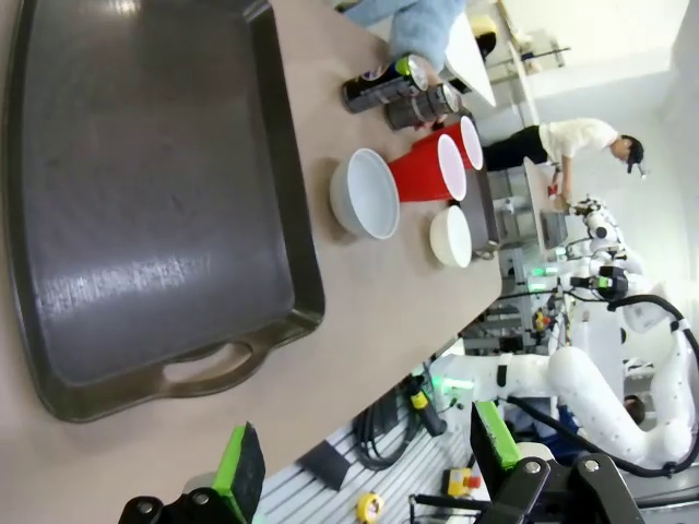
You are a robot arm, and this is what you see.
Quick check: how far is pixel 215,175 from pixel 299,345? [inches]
Estimated: 7.5 inches.
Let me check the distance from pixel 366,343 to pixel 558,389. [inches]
Just about 24.7 inches.
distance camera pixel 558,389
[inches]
33.2 inches or so.
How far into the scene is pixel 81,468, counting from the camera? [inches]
7.9 inches.
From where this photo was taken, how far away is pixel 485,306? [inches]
It's about 37.9 inches away.
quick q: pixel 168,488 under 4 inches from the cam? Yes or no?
No
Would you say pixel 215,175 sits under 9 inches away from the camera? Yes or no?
No
